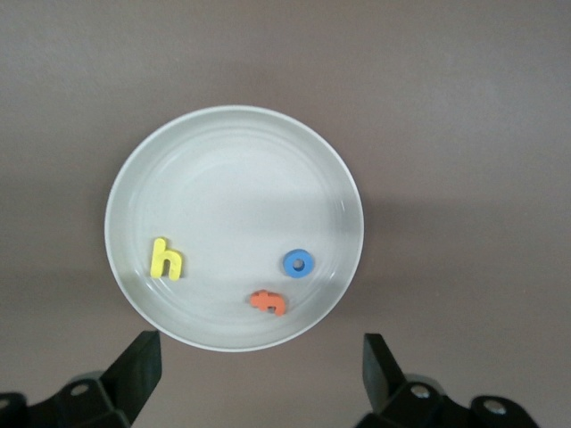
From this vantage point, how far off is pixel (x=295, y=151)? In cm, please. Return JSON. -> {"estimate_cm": 27.1}
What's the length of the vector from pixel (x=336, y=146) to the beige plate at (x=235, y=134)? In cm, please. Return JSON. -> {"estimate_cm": 8.4}
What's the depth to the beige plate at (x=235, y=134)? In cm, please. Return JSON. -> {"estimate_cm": 26.3}
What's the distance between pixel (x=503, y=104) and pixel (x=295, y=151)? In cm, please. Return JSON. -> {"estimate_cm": 18.8}
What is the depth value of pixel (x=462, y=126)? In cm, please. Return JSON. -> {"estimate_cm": 29.6}
